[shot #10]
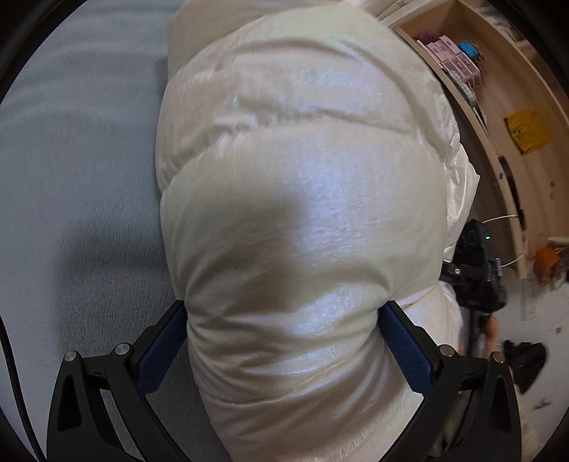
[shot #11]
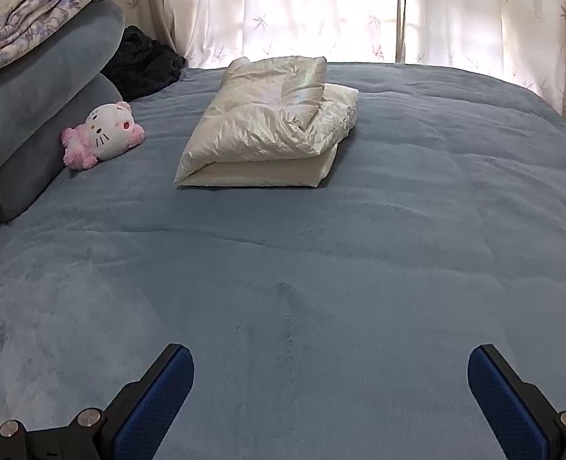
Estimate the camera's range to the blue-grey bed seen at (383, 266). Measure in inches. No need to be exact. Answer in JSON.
{"estimate_in": 16}
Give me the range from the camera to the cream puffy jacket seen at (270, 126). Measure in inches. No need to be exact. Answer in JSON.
{"estimate_in": 21}
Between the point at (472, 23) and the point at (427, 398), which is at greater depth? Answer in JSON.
{"estimate": "point at (472, 23)"}
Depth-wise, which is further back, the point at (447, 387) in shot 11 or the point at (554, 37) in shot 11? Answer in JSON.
{"estimate": "point at (554, 37) in shot 11"}
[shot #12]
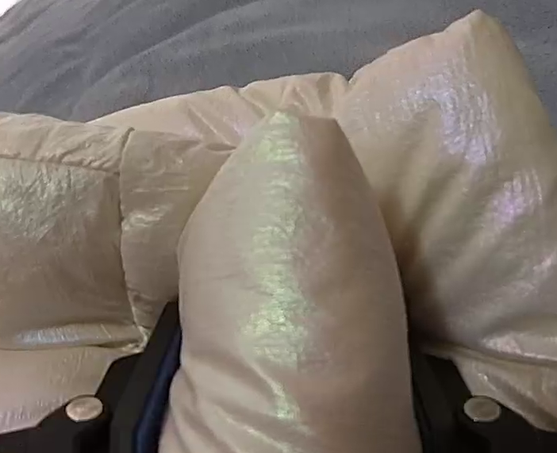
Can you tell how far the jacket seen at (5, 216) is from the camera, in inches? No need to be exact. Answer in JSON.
{"estimate_in": 5}
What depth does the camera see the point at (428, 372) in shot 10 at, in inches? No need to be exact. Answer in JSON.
{"estimate_in": 2}
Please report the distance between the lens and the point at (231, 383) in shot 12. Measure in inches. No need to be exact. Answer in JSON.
{"estimate_in": 3}
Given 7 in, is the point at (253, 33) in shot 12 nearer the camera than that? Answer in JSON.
{"estimate": false}
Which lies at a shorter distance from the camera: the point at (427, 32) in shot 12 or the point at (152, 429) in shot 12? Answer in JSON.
{"estimate": "point at (152, 429) in shot 12"}
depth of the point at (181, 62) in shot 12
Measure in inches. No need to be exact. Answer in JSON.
{"estimate_in": 12}
